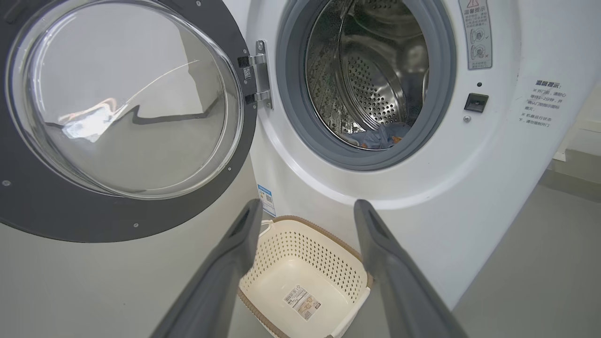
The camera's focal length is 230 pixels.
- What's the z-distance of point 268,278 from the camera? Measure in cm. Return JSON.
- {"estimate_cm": 57.0}
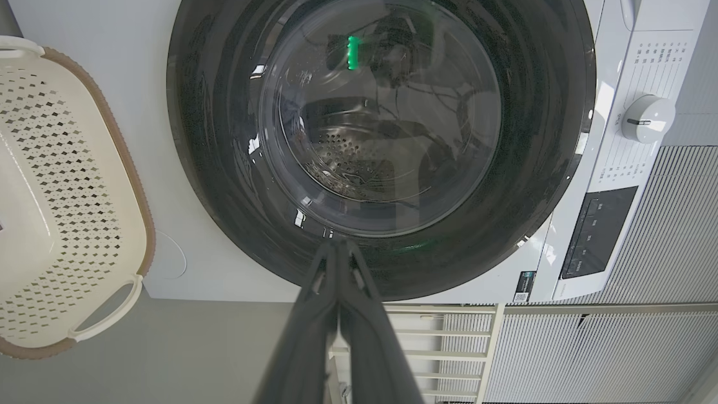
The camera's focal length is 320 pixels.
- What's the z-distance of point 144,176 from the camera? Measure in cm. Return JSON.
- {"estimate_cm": 42.1}
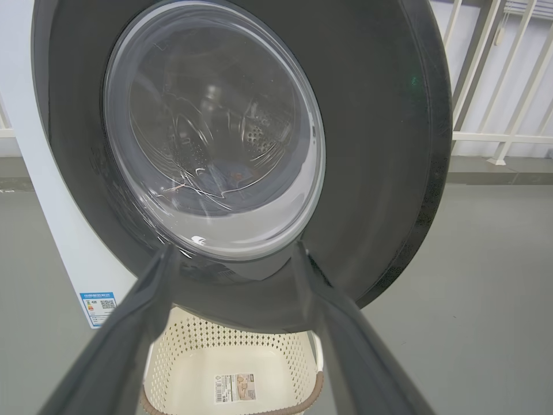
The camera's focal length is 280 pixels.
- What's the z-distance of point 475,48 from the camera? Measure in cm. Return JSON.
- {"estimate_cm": 128.1}
